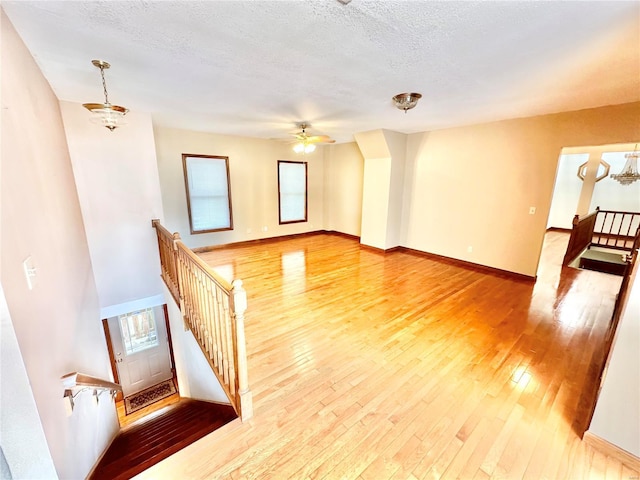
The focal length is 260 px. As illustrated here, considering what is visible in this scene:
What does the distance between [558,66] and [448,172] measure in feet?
8.91

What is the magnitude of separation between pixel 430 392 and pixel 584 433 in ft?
2.93

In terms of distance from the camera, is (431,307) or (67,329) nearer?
(67,329)

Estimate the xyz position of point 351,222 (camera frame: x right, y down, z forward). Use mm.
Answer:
(860, -478, 7035)

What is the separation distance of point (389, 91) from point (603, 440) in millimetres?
3233

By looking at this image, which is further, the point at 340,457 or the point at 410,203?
the point at 410,203

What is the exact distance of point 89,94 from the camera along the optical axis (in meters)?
2.88

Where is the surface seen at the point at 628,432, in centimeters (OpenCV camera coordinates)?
(178, 111, 149)

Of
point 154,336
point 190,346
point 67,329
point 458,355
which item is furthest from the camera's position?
point 154,336

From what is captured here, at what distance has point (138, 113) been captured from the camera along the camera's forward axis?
11.5 feet

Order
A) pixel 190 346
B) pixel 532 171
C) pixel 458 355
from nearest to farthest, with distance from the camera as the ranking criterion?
pixel 458 355
pixel 190 346
pixel 532 171

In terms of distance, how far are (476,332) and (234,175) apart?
5.31m

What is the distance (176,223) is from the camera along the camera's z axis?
524 cm

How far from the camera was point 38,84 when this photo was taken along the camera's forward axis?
2143mm

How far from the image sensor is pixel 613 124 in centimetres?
313

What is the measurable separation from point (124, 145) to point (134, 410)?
4.42m

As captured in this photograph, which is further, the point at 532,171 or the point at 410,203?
the point at 410,203

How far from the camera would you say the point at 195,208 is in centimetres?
543

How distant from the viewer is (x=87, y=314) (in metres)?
2.71

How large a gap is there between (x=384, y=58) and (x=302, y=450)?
9.29 ft

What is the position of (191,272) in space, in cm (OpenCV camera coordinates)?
(-121, 31, 243)

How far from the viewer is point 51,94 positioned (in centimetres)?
263

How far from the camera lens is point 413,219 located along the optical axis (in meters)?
5.52
